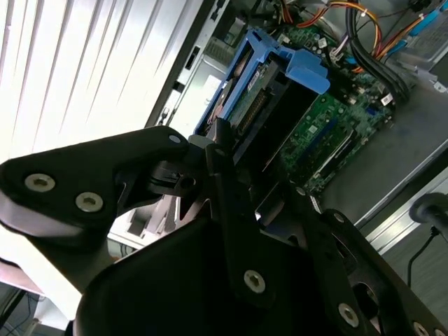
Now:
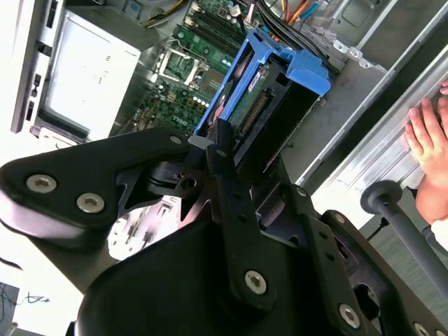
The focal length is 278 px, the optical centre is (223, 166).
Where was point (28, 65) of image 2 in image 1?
[162, 100]
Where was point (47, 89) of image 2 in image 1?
[170, 120]
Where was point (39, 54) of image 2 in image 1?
[172, 91]
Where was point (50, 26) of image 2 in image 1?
[188, 68]
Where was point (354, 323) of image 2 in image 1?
on the gripper
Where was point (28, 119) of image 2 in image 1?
hidden
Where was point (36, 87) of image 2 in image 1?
[162, 119]
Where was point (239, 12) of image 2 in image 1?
[325, 45]
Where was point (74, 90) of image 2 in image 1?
[193, 120]
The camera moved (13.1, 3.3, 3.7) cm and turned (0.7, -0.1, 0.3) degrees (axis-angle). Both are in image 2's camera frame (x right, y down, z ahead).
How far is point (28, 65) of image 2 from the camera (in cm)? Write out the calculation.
Same point in image 1: (162, 100)
Lens distortion: small
With the camera's turn undone = (162, 100) rotated by (-0.7, 0.1, -0.3) degrees = (162, 104)
Shift in x = 162 − 28 = 134 px
Pixels from centre = 162 − 223 = -61 px
Depth = (focal length × move right − pixels from centre × move ahead) ÷ shift = (278 × 13.1 − (-61) × 3.7) ÷ 134 = (3641.8 − (-225.7)) ÷ 134 = 3867.5 ÷ 134 = 28.9 cm
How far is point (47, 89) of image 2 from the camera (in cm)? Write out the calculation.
Same point in image 1: (170, 120)
Lens distortion: small
With the camera's turn undone = (170, 120) rotated by (-0.7, 0.1, -0.3) degrees = (170, 124)
Shift in x = 170 − 47 = 123 px
Pixels from centre = 170 − 223 = -53 px
Depth = (focal length × move right − pixels from centre × move ahead) ÷ shift = (278 × 13.1 − (-53) × 3.7) ÷ 123 = (3641.8 − (-196.1)) ÷ 123 = 3837.9 ÷ 123 = 31.2 cm
